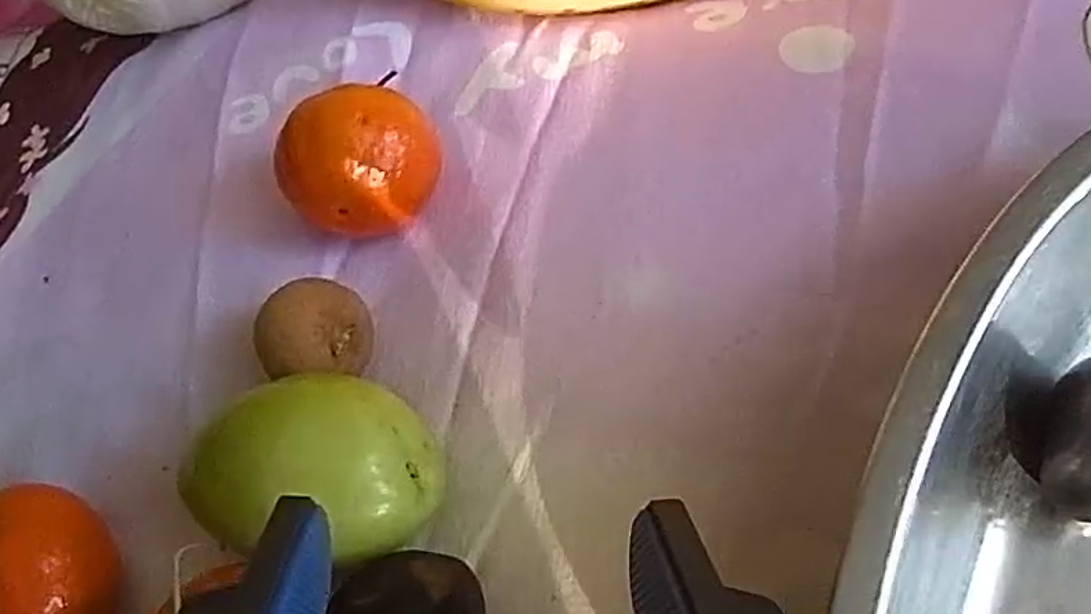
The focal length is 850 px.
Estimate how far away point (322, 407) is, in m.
0.151
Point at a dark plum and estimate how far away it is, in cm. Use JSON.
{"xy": [1088, 434], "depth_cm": 11.4}
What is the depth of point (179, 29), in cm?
27.0
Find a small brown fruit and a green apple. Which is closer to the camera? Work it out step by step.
Small brown fruit: at (314, 327), depth: about 17.2 cm
Green apple: at (318, 465), depth: about 14.7 cm
Comparison: 14.7 < 17.2
Closer: green apple
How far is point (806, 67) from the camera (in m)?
0.185
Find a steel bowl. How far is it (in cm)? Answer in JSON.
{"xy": [940, 372], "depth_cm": 11.8}
